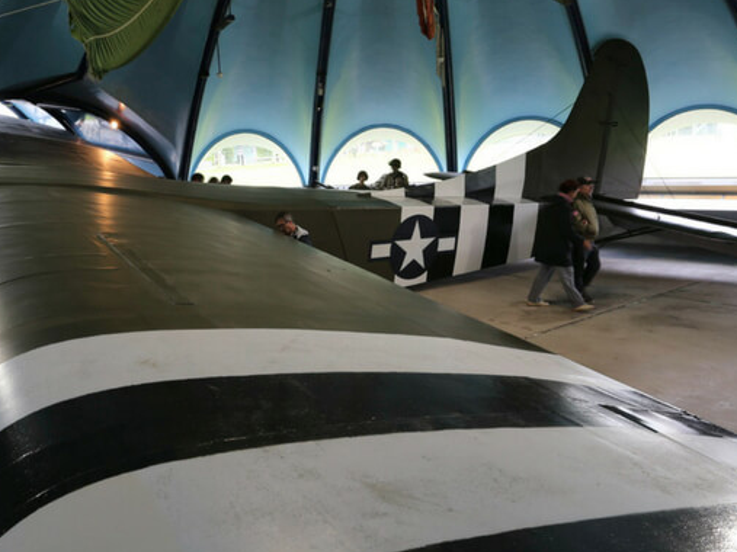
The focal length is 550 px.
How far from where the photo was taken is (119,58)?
8360mm

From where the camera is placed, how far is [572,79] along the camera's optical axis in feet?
54.3

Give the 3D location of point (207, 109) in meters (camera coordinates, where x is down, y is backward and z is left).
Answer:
(-5.51, -17.49, 5.39)

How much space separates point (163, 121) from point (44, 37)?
4220mm

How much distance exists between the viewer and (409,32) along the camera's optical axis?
1699cm

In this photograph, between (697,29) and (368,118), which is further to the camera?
(368,118)

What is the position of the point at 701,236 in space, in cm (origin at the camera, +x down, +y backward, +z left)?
(-44, -671, -359)

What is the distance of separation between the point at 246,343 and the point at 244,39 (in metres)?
16.9

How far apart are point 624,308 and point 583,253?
752 mm

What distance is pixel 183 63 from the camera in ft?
51.3

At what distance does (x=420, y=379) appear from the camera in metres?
1.46

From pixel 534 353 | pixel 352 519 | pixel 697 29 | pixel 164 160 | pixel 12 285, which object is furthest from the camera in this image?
pixel 164 160

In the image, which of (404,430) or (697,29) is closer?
(404,430)

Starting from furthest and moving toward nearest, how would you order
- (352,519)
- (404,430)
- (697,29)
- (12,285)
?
1. (697,29)
2. (12,285)
3. (404,430)
4. (352,519)

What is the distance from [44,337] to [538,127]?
18110 millimetres

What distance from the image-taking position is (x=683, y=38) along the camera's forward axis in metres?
14.6

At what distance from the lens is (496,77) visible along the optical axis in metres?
17.4

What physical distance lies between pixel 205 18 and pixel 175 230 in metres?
14.4

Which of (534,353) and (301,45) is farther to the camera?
(301,45)

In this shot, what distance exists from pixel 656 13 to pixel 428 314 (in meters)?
15.4

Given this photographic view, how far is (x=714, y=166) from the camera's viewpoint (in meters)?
15.7

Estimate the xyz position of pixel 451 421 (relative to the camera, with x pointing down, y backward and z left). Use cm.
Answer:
(32, -123, -17)

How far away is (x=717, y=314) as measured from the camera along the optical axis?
6417 mm
